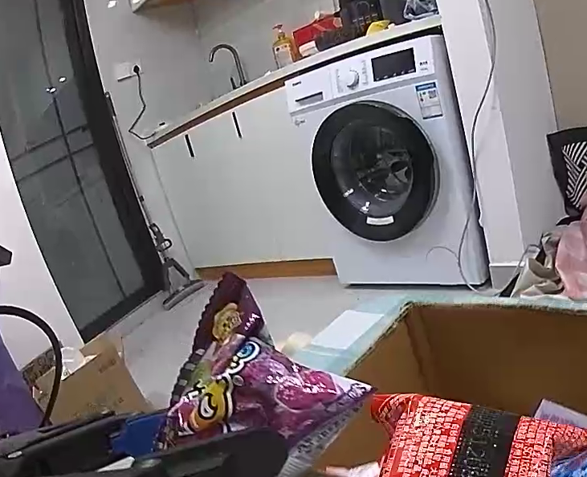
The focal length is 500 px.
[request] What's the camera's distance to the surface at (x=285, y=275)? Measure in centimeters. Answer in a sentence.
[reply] Looking through the camera, the surface at (x=285, y=275) is about 234.8 cm away.
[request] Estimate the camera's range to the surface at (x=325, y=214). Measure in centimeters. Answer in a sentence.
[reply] The surface at (x=325, y=214) sits 187.7 cm from the camera.
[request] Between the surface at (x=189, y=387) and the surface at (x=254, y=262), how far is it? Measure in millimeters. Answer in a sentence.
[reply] The straight-line distance between the surface at (x=254, y=262) and the surface at (x=189, y=387) is 2287 mm.
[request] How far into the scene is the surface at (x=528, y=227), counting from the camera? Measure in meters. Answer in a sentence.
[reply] The surface at (x=528, y=227) sits 1.449 m from the camera.
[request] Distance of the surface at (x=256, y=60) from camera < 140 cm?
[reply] No.
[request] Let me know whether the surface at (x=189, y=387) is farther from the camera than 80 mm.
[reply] Yes.
